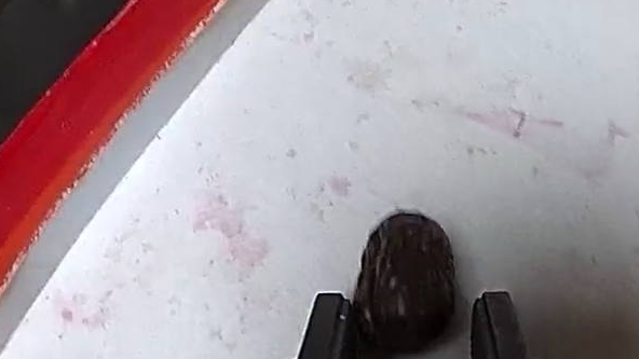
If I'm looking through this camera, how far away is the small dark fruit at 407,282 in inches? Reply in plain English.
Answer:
The picture puts the small dark fruit at 407,282 at a depth of 4.7 inches.
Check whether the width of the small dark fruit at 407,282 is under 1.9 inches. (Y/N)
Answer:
Y
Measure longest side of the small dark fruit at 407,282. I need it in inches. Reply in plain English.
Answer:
The overall length of the small dark fruit at 407,282 works out to 1.1 inches.
